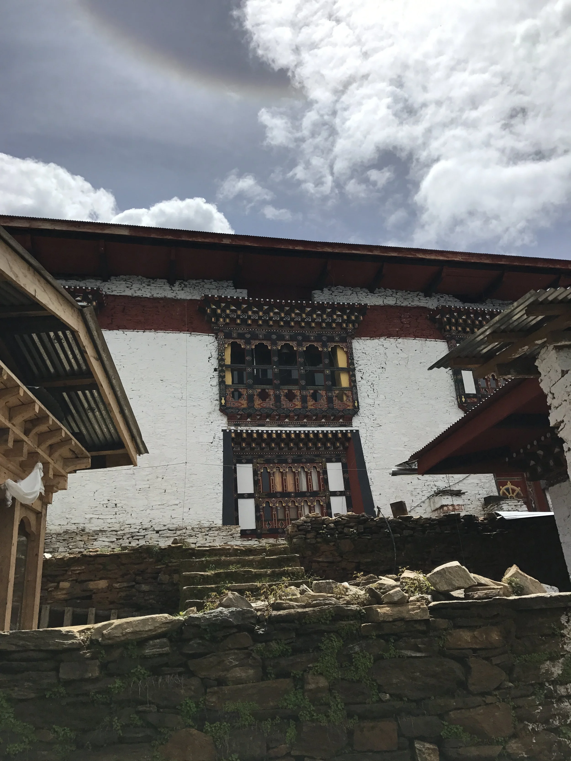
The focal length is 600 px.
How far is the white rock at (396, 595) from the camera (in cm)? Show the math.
Endpoints: (381, 597), (408, 597)
Physical size ≈ 23.8 cm
Apparent size = 408 - 381 = 27 px
Distance = focal length · physical size / apparent size = 600 · 23.8 / 27 = 528.9 cm
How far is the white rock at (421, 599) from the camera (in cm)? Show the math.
Endpoints: (408, 599), (432, 600)
Physical size ≈ 21.2 cm
Apparent size = √((432 - 408)² + (600 - 599)²) = 24 px
Distance = focal length · physical size / apparent size = 600 · 21.2 / 24 = 530.0 cm
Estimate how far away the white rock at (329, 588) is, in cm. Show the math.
Endpoints: (311, 586), (347, 587)
Physical size ≈ 36.2 cm
Apparent size = √((347 - 311)² + (587 - 586)²) = 36 px
Distance = focal length · physical size / apparent size = 600 · 36.2 / 36 = 603.3 cm
